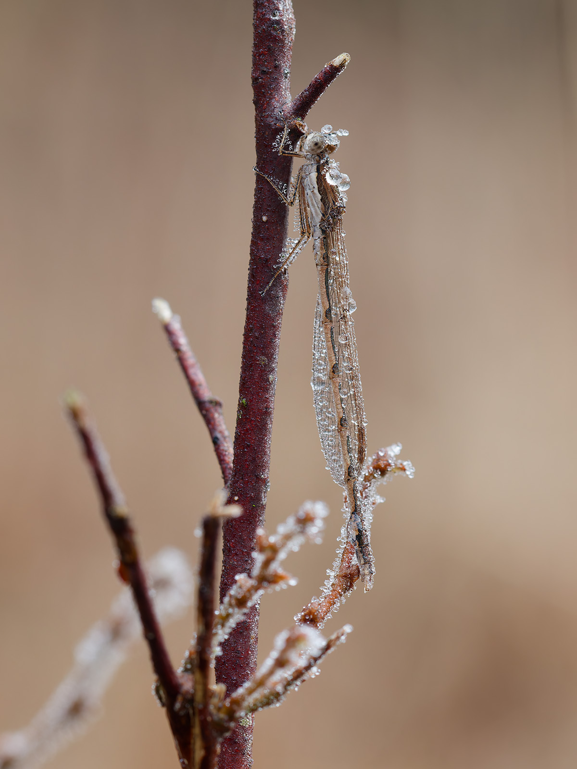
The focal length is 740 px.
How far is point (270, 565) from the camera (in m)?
0.043
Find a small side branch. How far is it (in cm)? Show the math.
Position in the image: (197, 386)
Edge pixels: (158, 298), (228, 484)
Apparent size = sqrt((228 - 158)^2 + (484 - 298)^2) = 199 px
True size ≈ 1.6 cm
Distance = focal length * true size / apparent size = 740 * 1.6 / 199 = 5.9 cm
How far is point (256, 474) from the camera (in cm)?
5.8
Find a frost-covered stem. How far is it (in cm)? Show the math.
Position in the image: (259, 339)
Edge pixels: (232, 764), (281, 0)
Apparent size = sqrt((281 - 232)^2 + (764 - 0)^2) = 766 px
True size ≈ 5.9 cm
Distance = focal length * true size / apparent size = 740 * 5.9 / 766 = 5.7 cm
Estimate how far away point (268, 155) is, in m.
0.057
